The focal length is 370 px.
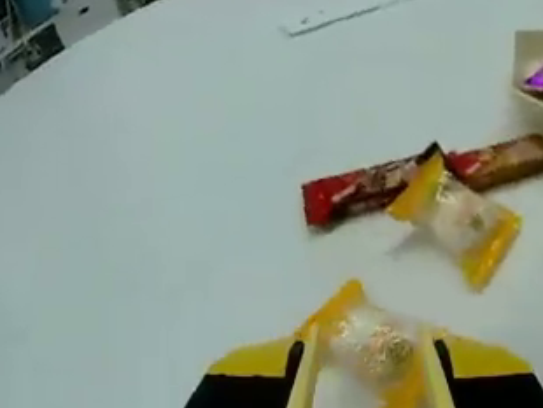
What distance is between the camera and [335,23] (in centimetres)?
43.3

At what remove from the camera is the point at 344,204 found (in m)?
0.218

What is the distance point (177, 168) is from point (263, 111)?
0.093 metres

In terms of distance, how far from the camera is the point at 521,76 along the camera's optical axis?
0.795ft

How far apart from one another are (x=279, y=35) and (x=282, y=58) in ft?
0.244

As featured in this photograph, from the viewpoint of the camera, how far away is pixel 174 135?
345mm

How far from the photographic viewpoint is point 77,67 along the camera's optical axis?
2.145 feet

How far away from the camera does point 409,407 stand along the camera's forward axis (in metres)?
0.128

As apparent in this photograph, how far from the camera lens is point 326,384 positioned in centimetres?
16.2

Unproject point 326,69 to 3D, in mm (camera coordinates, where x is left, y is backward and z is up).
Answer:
(-52, -354, 136)

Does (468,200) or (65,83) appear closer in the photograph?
(468,200)

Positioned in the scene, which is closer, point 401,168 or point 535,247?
point 535,247

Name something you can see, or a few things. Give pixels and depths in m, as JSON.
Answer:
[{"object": "yellow-wrapped candy", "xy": [372, 347], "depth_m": 0.147}, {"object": "white tabletop", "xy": [126, 189], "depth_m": 0.311}]

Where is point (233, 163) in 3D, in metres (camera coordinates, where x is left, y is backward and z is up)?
(0.030, -0.291, 0.031)

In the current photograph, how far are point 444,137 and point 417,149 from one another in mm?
25

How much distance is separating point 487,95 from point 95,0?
7.289 ft

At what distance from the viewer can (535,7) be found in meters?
0.362

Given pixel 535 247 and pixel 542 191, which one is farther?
pixel 542 191
